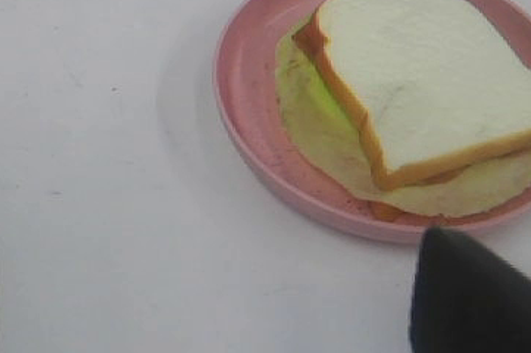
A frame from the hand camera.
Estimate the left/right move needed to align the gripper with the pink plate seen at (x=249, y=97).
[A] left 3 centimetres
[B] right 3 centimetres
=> [B] right 3 centimetres
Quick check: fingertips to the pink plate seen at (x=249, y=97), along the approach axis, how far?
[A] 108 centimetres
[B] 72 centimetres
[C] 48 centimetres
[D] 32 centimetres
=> [D] 32 centimetres
